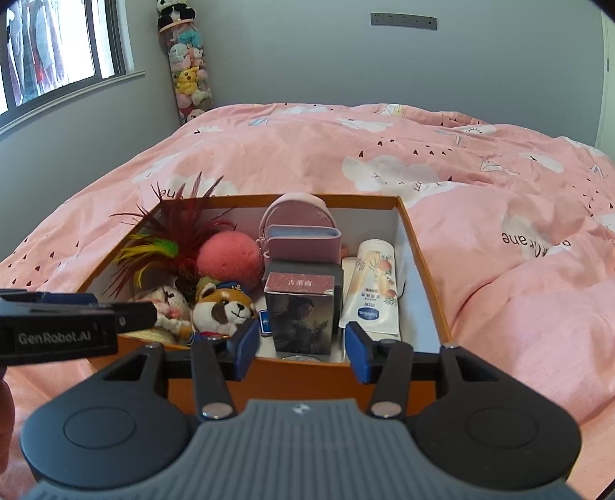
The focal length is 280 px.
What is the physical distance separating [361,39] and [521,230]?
5.606 ft

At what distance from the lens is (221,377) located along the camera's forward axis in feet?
0.217

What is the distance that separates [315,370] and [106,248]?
15.07 inches

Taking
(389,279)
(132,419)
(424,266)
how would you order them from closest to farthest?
(132,419)
(424,266)
(389,279)

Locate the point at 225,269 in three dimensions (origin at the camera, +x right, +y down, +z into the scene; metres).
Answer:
(-0.084, 0.020, 0.292)

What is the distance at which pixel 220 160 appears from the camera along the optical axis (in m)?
0.479

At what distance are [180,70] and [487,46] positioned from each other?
6.869 ft

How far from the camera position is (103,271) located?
223 millimetres

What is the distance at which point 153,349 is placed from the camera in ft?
0.251

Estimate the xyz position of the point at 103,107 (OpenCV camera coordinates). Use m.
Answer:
(-1.095, -0.776, 1.117)

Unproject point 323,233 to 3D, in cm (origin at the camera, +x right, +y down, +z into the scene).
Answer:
(1.7, -1.5, 26.3)

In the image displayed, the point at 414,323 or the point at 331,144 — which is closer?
the point at 414,323

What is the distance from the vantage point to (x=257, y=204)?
0.320 meters

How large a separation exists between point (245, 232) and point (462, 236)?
0.269 m

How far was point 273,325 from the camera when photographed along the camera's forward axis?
235mm

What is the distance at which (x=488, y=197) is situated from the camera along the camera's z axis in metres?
0.368

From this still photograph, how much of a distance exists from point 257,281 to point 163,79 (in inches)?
77.13

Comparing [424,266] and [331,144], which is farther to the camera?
[331,144]

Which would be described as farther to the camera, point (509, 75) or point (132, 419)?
point (509, 75)

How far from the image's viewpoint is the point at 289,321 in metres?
0.229

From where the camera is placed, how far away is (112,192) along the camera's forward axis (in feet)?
1.837

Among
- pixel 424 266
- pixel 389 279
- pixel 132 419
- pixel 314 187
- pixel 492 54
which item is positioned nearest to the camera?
pixel 132 419

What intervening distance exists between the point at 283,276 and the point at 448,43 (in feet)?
6.296
